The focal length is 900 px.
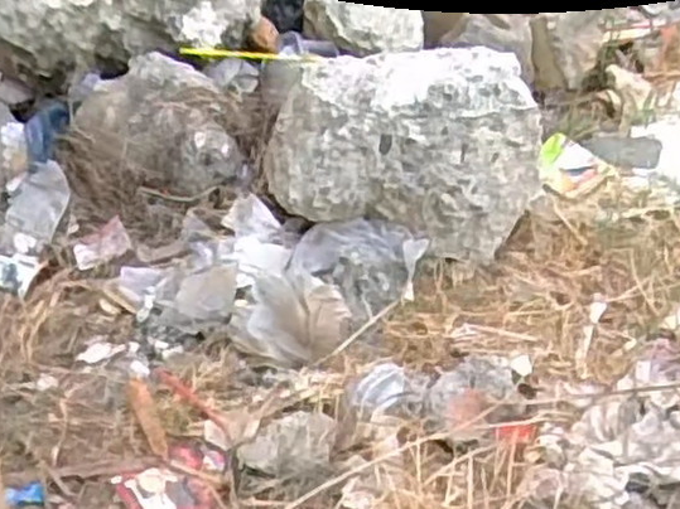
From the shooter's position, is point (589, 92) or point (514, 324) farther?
point (589, 92)

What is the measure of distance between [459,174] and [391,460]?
0.337m

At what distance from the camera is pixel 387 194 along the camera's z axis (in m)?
1.064

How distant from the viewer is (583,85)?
124.4cm

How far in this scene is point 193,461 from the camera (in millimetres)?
937

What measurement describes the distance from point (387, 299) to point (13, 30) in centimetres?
64.6

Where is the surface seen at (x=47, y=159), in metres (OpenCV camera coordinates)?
(-0.424, -0.138, 1.329)

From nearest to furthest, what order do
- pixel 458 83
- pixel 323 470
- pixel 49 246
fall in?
pixel 323 470, pixel 458 83, pixel 49 246

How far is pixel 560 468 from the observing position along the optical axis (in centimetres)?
87.1

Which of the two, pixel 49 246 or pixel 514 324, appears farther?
pixel 49 246

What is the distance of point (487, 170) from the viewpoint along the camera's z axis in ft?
3.385

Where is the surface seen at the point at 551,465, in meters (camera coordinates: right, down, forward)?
(0.207, 0.207, 0.877)

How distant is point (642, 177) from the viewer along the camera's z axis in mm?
1163

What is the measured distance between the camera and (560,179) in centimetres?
119.2

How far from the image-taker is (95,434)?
97.9 centimetres

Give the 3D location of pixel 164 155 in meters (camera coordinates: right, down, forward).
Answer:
(-0.228, -0.129, 1.185)

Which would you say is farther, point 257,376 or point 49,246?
point 49,246

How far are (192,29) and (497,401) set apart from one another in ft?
2.257

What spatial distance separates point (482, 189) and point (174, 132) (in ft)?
1.347

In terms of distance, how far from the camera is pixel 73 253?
1.193 meters

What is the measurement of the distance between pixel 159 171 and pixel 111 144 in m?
0.078

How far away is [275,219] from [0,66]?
1.548 feet

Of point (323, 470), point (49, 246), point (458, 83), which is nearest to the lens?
point (323, 470)
